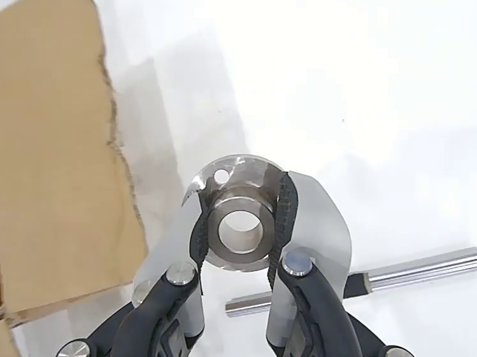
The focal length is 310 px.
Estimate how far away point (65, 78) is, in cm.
20.1
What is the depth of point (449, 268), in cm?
23.4
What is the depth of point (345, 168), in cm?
27.3
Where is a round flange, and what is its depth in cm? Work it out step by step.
Pixel: (238, 183)
Opposite edges: (222, 268), (238, 155)
Size in the image = sqrt((238 - 222)^2 + (268 - 155)^2) = 114 px
Physical size ≈ 4.5 cm
Distance from the camera = focal length * physical size / size in the image = 310 * 4.5 / 114 = 12.2 cm
